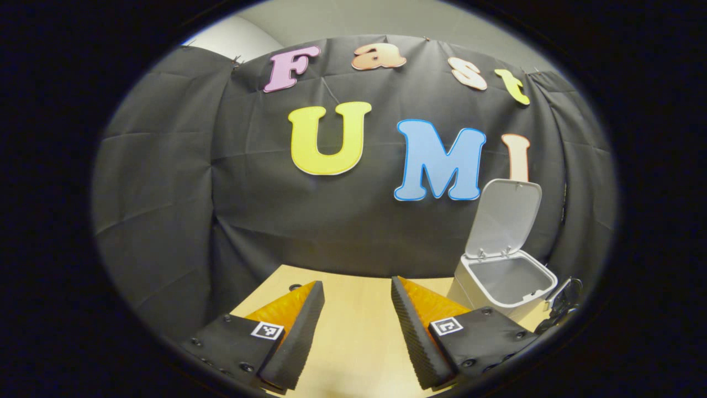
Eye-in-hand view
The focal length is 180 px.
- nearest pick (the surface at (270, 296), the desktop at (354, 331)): The desktop at (354, 331).
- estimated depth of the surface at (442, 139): 23.8 inches.
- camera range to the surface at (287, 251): 30.9 inches.
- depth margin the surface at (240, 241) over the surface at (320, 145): 5.0 inches.
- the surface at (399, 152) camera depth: 25.4 inches.
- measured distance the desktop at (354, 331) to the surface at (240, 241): 30.1 inches.
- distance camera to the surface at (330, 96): 25.0 inches.
